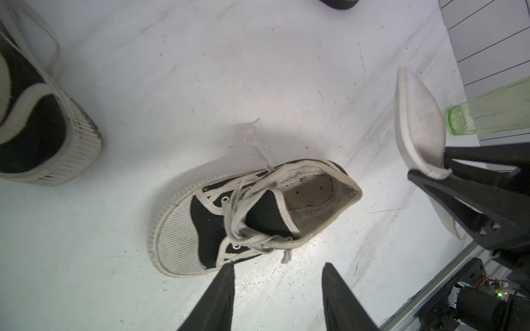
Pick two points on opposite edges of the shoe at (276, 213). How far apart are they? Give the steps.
Real size ≈ 22.7 cm
Edges: (147, 240), (360, 197)
Apparent size = √((360 - 147)² + (240 - 197)²) = 217 px
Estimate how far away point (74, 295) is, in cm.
18.7
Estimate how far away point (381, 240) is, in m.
0.319
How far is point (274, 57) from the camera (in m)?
0.273
